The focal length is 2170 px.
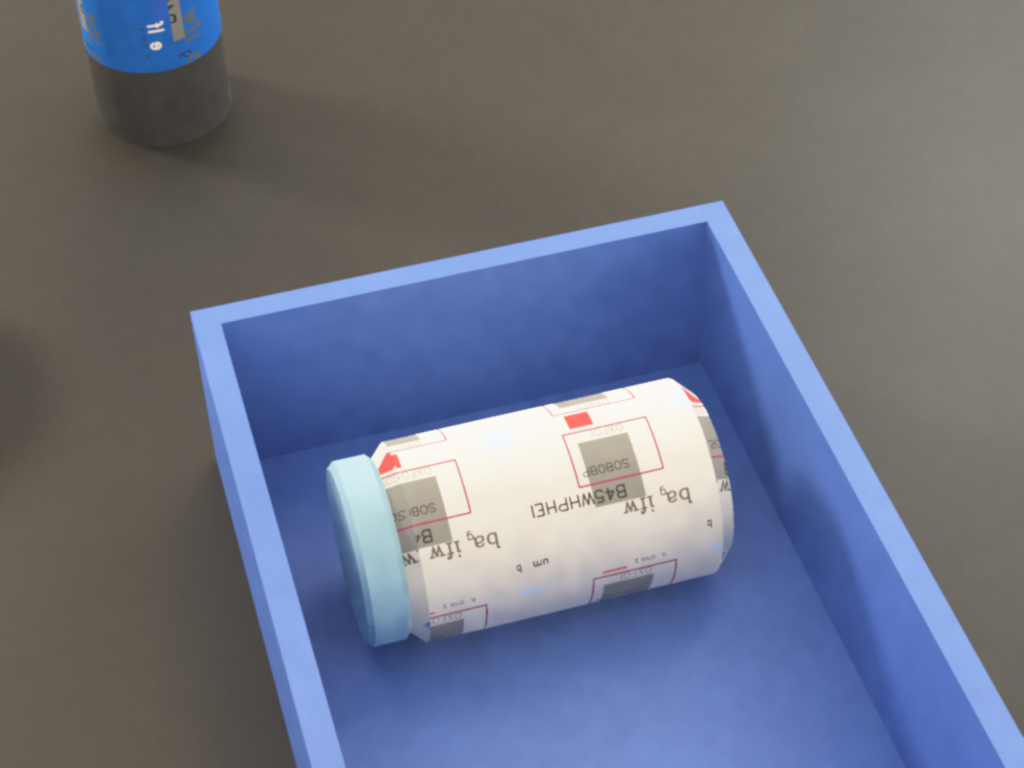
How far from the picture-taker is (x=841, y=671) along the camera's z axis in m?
0.74

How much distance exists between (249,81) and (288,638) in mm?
396

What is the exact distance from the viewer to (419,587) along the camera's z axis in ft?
2.32

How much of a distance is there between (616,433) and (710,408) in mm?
112

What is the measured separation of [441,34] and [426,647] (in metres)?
0.36

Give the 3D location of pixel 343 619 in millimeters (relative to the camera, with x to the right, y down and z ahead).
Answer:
(-59, 82, 759)

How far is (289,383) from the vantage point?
0.79 metres

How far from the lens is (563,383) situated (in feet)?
2.73

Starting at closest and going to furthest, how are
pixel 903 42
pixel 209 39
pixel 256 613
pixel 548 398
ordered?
pixel 256 613, pixel 548 398, pixel 209 39, pixel 903 42

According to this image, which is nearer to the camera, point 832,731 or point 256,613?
point 832,731

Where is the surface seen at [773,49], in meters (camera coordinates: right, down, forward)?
(0.120, -0.154, 0.996)

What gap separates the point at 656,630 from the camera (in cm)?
75.2

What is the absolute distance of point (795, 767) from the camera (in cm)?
71.0

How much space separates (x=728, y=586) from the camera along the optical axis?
765 millimetres

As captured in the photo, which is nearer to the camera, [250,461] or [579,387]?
[250,461]

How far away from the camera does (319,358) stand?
0.79 metres

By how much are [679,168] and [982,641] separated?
27.7 cm
